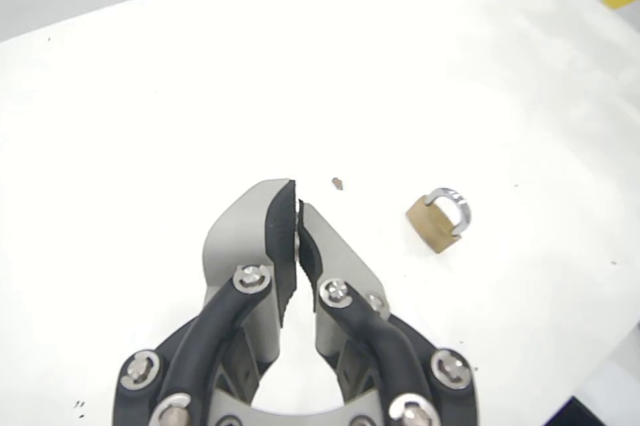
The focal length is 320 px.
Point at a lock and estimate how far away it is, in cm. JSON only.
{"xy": [432, 232], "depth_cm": 25.7}
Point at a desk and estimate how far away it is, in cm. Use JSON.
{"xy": [170, 89], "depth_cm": 32.3}
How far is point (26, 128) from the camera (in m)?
0.29
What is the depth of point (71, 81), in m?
0.32
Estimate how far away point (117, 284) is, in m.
0.24
